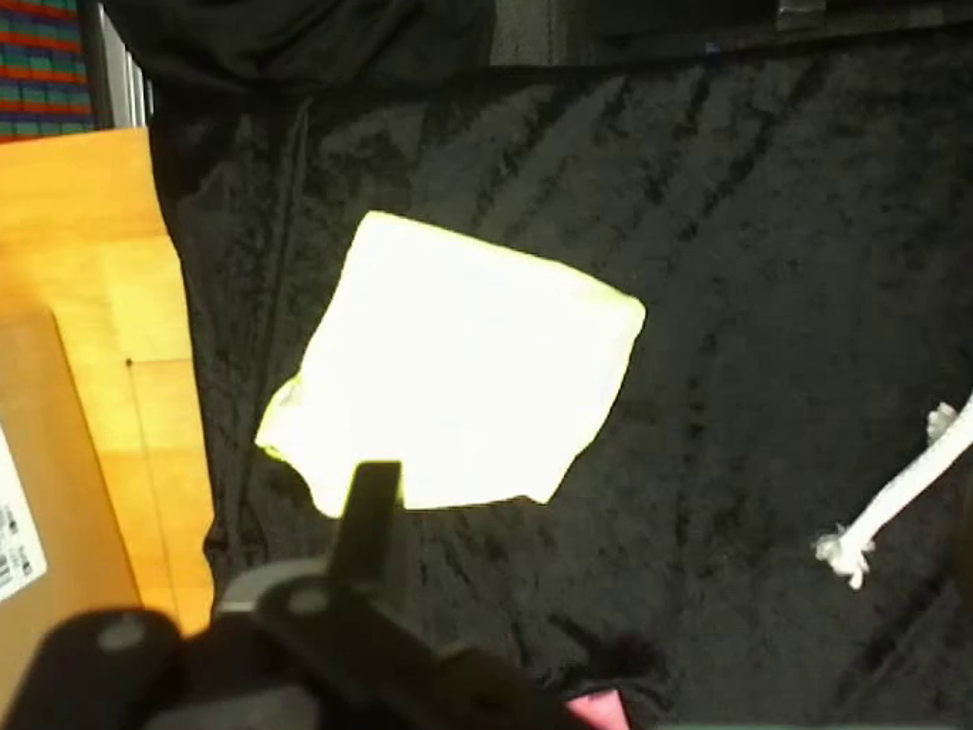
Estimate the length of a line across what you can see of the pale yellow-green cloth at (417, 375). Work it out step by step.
True span ~ 16.4 cm
Edge pixels: (320, 326), (575, 454)
Span in the image = sqrt((575 - 320)**2 + (454 - 326)**2) = 285 px
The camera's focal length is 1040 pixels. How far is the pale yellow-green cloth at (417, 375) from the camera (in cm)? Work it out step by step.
Distance from the camera = focal length * true span / span in the image = 1040 * 16.4 / 285 = 59.8 cm
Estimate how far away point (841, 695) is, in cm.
59.6
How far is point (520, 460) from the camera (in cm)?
59.3
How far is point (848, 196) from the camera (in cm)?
54.6
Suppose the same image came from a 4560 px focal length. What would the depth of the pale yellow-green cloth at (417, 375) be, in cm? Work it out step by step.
Distance from the camera = focal length * true span / span in the image = 4560 * 16.4 / 285 = 262.4 cm
